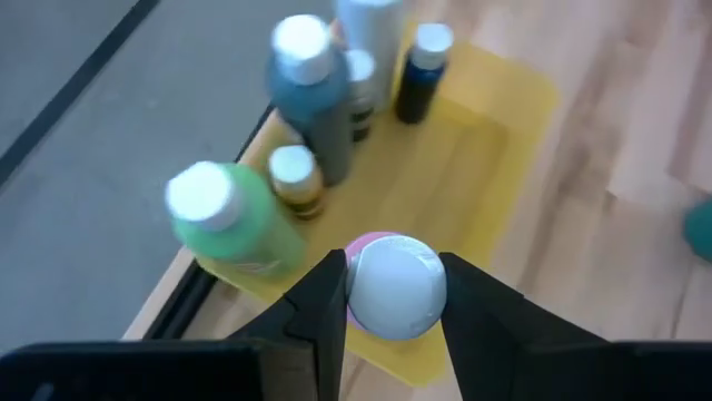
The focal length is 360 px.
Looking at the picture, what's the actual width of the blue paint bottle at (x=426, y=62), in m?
0.029 meters

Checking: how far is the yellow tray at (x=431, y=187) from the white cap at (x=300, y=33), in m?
0.192 meters

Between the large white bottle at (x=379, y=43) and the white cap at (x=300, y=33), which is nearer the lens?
The white cap

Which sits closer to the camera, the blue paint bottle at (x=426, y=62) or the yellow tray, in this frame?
The blue paint bottle

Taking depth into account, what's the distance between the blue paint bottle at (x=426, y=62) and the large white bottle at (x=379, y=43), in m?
0.038 meters

